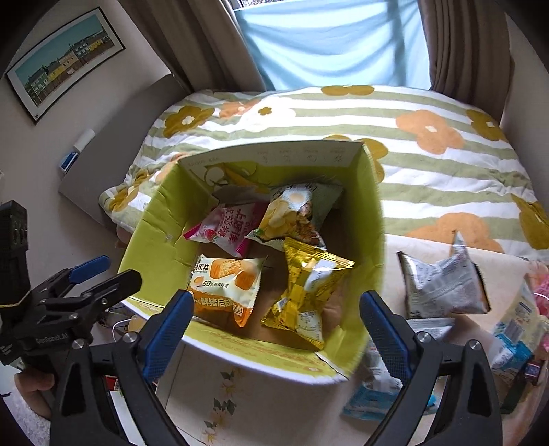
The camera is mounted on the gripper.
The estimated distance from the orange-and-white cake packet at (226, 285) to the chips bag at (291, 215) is 0.12 m.
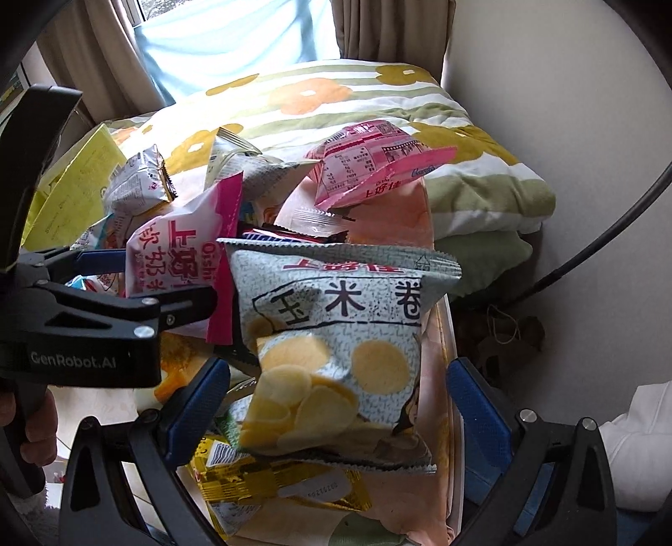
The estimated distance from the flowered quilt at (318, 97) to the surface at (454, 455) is 0.91 m.
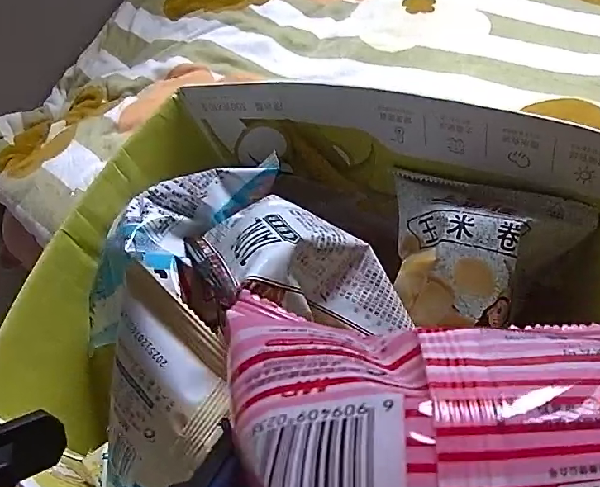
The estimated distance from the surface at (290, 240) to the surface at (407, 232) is 0.09 m.
